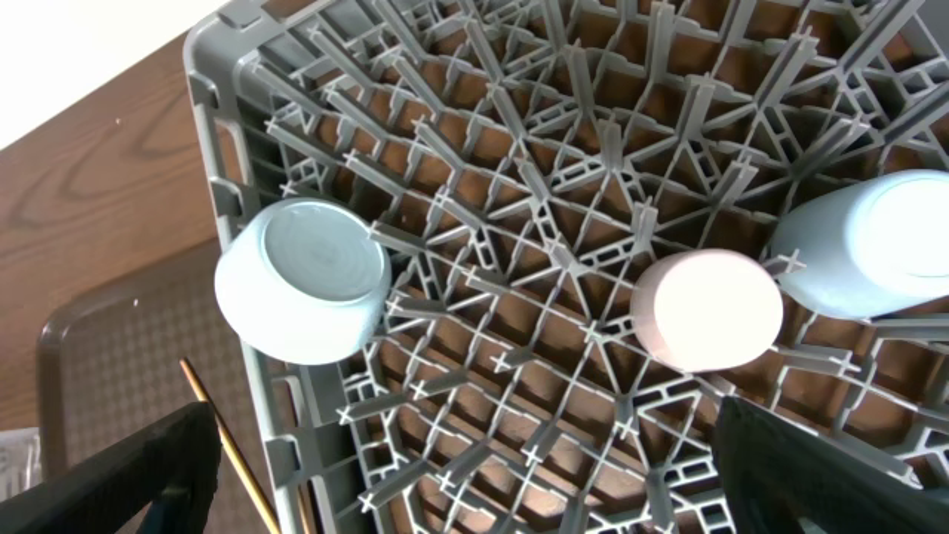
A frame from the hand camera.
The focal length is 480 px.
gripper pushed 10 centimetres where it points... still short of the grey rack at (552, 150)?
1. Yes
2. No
1.
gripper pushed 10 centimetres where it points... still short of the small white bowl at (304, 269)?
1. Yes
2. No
1.
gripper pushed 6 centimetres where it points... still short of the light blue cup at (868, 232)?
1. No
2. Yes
2.
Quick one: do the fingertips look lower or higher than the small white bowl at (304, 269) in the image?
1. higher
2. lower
2.
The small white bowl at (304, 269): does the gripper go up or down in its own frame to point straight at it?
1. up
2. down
2.
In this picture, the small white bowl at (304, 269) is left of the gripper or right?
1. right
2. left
2.
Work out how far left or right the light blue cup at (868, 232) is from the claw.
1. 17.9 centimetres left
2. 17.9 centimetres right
2.
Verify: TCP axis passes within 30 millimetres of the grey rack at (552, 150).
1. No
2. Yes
1.
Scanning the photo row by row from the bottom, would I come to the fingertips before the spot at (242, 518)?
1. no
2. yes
1.
